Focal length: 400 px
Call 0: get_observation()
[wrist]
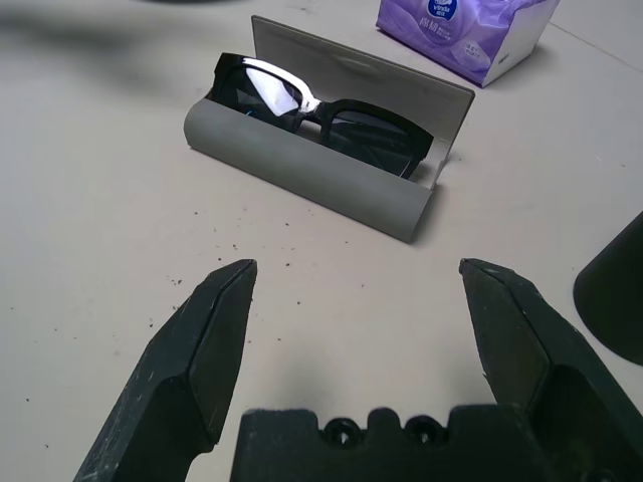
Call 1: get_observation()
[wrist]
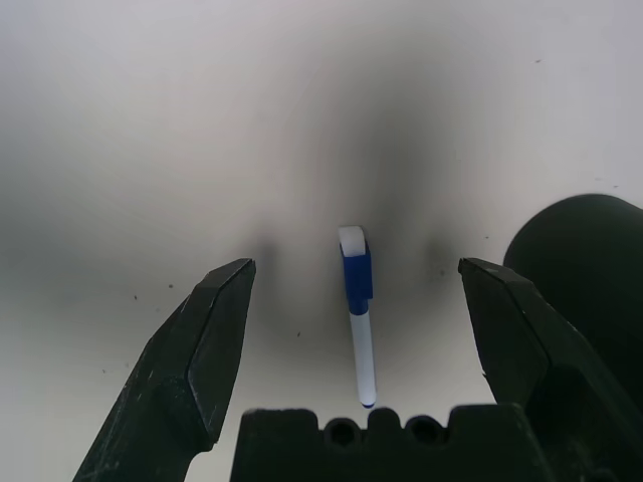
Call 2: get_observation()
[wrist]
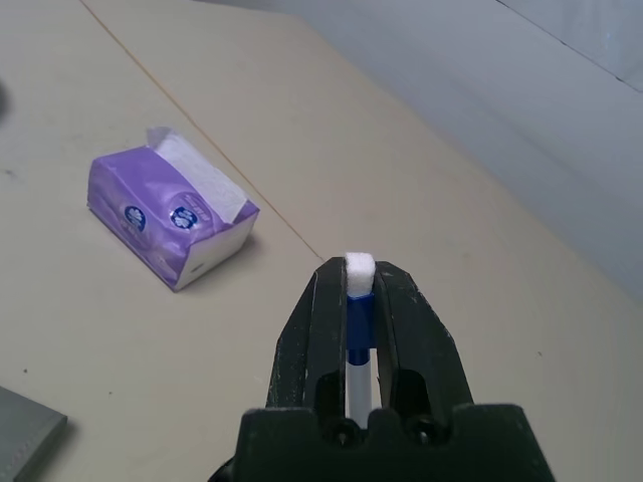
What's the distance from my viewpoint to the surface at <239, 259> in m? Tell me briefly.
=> The surface at <239, 259> sits about 0.411 metres away.
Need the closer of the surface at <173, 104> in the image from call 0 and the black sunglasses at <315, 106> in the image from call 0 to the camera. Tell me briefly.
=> The black sunglasses at <315, 106> in the image from call 0 is nearer.
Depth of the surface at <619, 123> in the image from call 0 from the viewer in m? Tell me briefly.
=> Close to 0.312 metres.
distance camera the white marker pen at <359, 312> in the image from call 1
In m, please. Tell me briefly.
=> 0.172 metres or so.
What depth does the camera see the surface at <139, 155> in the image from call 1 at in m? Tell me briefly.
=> Its depth is about 0.136 metres.
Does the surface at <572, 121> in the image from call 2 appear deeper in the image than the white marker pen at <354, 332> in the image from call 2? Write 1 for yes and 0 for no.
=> 1
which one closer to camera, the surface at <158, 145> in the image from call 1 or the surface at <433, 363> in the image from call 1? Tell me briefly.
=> That's the surface at <158, 145> in the image from call 1.
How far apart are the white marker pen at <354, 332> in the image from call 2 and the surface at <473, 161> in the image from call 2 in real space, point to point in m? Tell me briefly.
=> Best guess: 1.359 metres.
